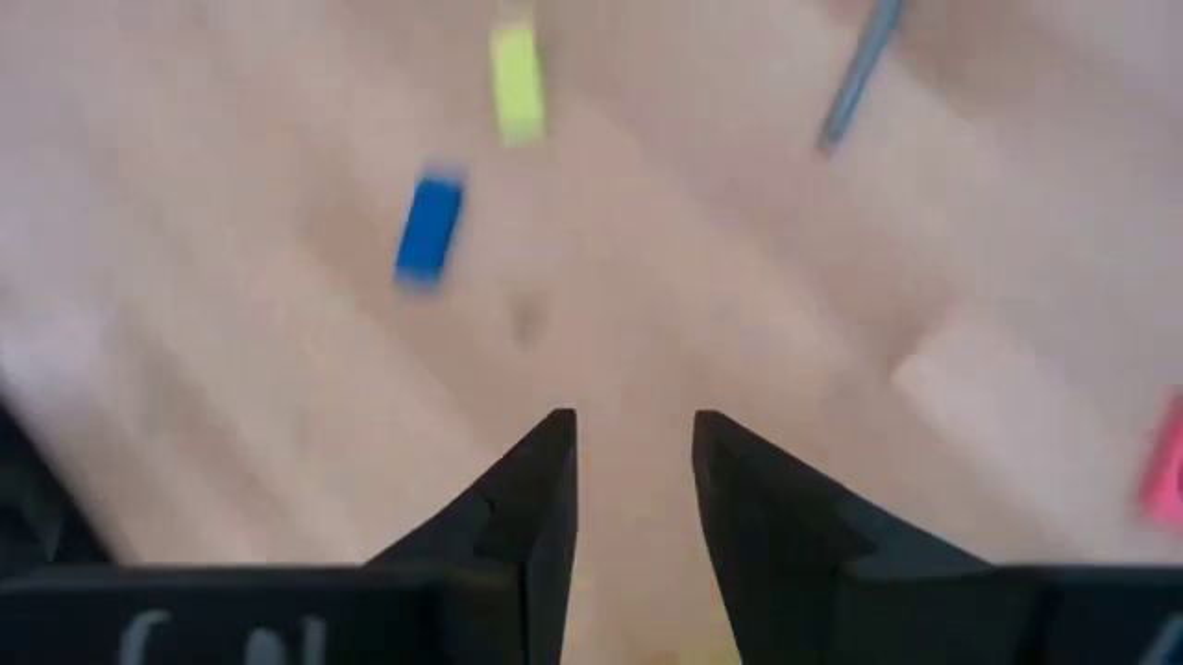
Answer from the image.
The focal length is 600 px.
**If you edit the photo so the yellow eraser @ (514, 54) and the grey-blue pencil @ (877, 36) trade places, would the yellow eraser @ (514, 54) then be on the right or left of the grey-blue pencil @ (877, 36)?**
Right

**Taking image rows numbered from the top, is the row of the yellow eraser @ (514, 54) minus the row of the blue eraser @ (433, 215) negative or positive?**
Negative

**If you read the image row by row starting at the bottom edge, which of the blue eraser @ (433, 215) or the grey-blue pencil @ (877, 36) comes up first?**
The blue eraser

